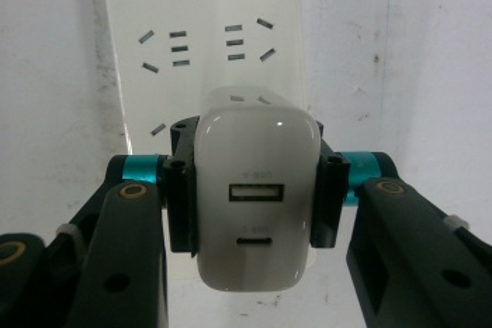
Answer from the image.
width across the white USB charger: 3.4 cm
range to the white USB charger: 8.9 cm
